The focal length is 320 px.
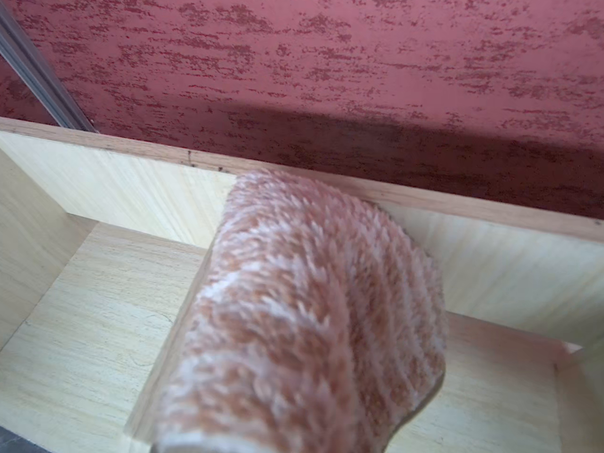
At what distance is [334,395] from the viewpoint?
6.6 centimetres

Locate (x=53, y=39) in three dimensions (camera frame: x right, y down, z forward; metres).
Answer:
(-0.375, -0.262, 0.469)

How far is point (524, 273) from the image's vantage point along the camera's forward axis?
144mm

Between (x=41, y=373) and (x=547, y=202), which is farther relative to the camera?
(x=547, y=202)

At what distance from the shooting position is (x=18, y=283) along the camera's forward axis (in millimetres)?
242

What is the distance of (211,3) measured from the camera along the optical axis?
350 millimetres

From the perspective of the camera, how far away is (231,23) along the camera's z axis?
0.362 m

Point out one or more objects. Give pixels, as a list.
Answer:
- cloth (309,313)

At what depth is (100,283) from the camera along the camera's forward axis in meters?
0.262

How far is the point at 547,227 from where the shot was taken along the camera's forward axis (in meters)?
0.124

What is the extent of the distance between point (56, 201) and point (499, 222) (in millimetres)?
306

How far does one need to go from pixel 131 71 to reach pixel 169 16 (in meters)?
0.134

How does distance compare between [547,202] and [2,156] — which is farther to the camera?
[547,202]

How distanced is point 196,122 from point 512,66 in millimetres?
432

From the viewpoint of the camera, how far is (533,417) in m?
0.188

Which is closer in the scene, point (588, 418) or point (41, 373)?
point (588, 418)

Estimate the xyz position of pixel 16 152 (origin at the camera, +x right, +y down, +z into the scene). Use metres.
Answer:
(-0.191, -0.046, 0.210)

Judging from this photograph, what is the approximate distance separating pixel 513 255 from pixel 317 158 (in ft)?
1.250
